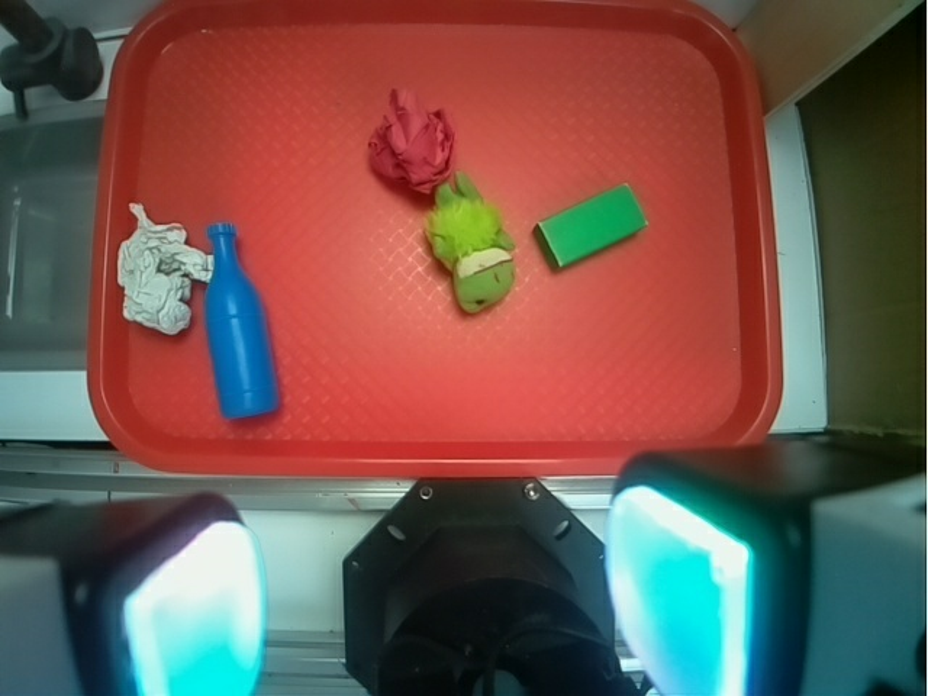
Question: Actual length of the bottle located at <237, 325>, please. I need it in centimeters. No need to be exact.
Answer: about 11 centimeters

Question: Before the grasp: does the bottle located at <237, 325> fit within a 2 centimeters grip aperture?
Answer: no

